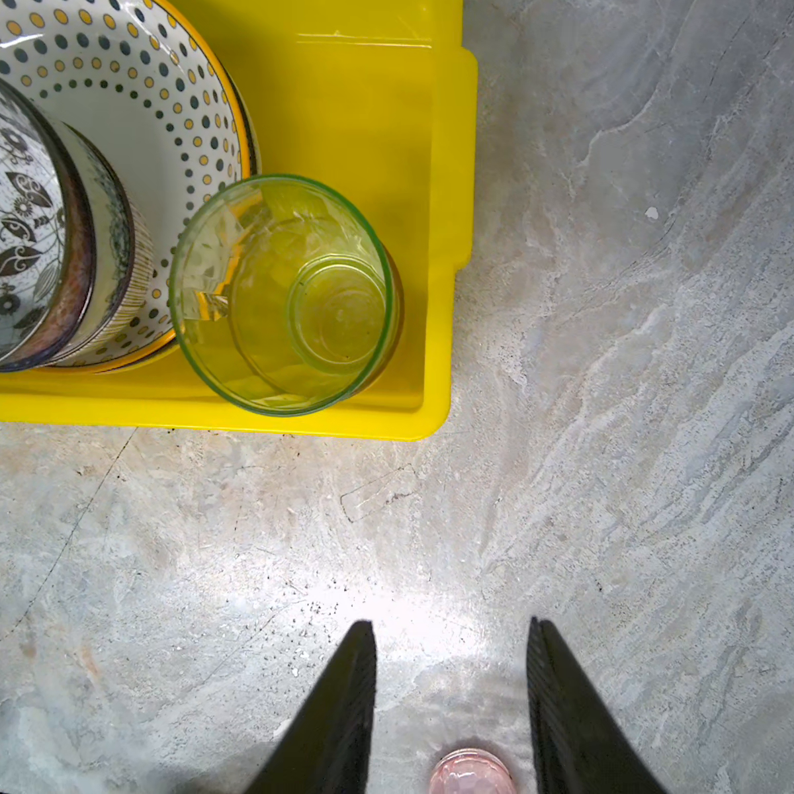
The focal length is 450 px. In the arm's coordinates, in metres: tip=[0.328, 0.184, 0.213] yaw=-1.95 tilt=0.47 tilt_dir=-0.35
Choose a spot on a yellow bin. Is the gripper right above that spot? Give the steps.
Yellow bin: at (354, 75)
Where the gripper would land: (449, 470)
Error right in the image ~ -0.062 m
Error up in the image ~ 0.242 m
Image right, in the arm's axes = (cos(yaw), sin(yaw)) = (cos(-1.95), sin(-1.95)) = (-0.370, -0.929)
Image up, in the arm's axes = (-sin(yaw), cos(yaw)) = (0.929, -0.370)
Move = error right * image right + error up * image up = -0.062 * (-0.370, -0.929) + 0.242 * (0.929, -0.370) = (0.248, -0.032) m
Target = tip + move = (0.328, 0.184) + (0.248, -0.032) = (0.576, 0.152) m
Length of the move = sqrt(0.248**2 + (-0.032)**2) = 0.250 m
Lined up (within 0.02 m)? 0.250 >= 0.02, so no
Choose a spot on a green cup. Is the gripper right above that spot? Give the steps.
Green cup: at (253, 243)
Where the gripper would land: (449, 470)
Error right in the image ~ -0.083 m
Error up in the image ~ 0.109 m
Image right, in the arm's axes = (cos(yaw), sin(yaw)) = (cos(-1.95), sin(-1.95)) = (-0.370, -0.929)
Image up, in the arm's axes = (-sin(yaw), cos(yaw)) = (0.929, -0.370)
Move = error right * image right + error up * image up = -0.083 * (-0.370, -0.929) + 0.109 * (0.929, -0.370) = (0.132, 0.037) m
Target = tip + move = (0.328, 0.184) + (0.132, 0.037) = (0.460, 0.221) m
Length of the move = sqrt(0.132**2 + 0.037**2) = 0.137 m
Lined up (within 0.02 m)? 0.137 >= 0.02, so no
